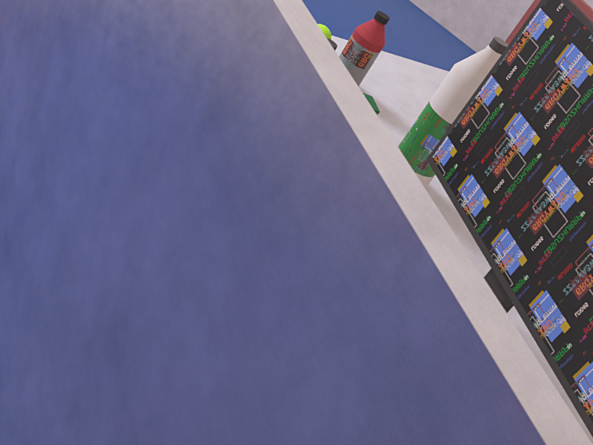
**Question:** Does the camera see the monitor at x=534, y=186 from a shorter distance than the bottle at x=365, y=47? Return a boolean.
**Answer:** True

**Question:** Please estimate how far the monitor at x=534, y=186 lies from the bottle at x=365, y=47. Answer in a sentence.
**Answer:** It's about 65.8 cm.

**Question:** Point x=310, y=24 — depth? Tell me briefly.
**Answer:** Depth: 38.8 cm.

**Question:** For this image, determine the depth of point x=38, y=373. Tell me briefly.
**Answer:** Estimated at 58.4 cm.

**Question:** Quick one: point x=21, y=152 or point x=425, y=139, which is farther out from the camera? Answer in a sentence.
**Answer:** Point x=425, y=139, it's more distant.

**Question:** I'd like to know the distance between point x=21, y=152 and point x=453, y=197. Tell me briefly.
**Answer:** Around 80.3 cm.

